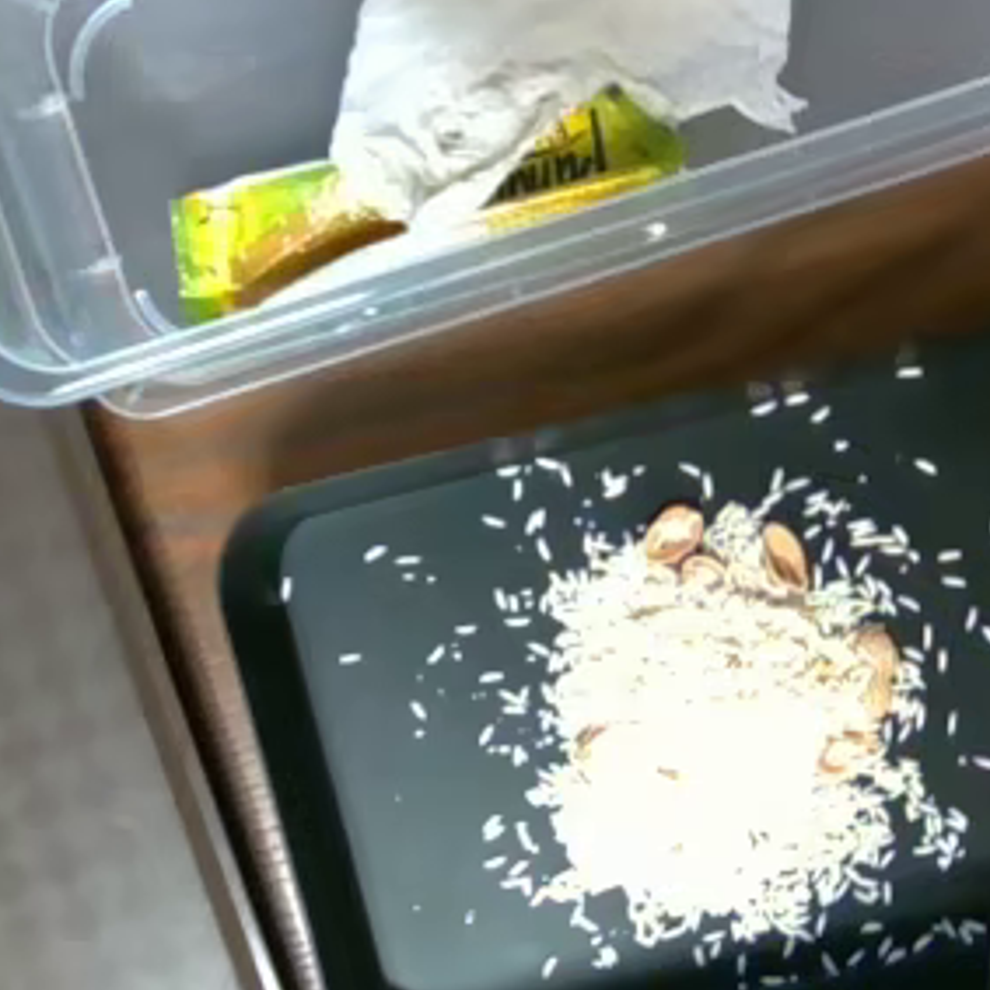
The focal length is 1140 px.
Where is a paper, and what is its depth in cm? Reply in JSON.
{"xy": [512, 19], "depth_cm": 28.4}
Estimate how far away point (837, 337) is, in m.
0.318
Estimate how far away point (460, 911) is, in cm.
33.2
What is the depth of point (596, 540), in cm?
32.0
